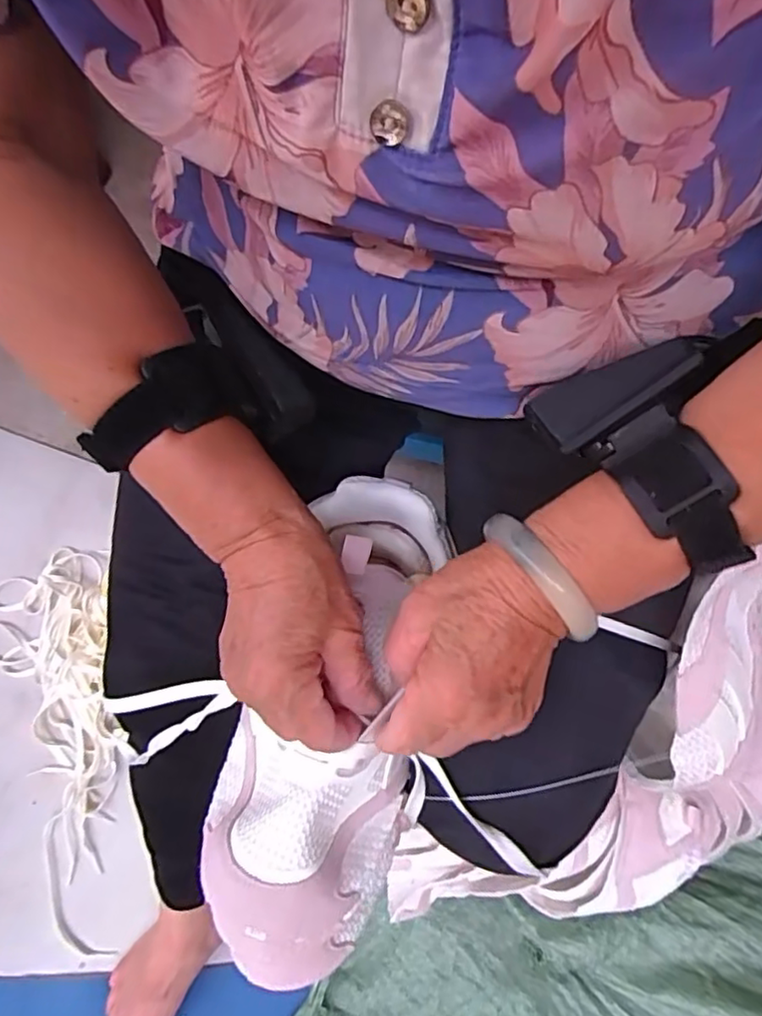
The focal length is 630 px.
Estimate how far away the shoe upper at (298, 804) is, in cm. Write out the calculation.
Opposite edges: (420, 493), (253, 984)
True size ≈ 28.8 cm
Size in pixels = √((420 − 253)² + (984 − 493)²) = 519 px
Distance from the camera = focal length × true size ÷ size in pixels = 630 × 28.8 ÷ 519 = 35.0 cm
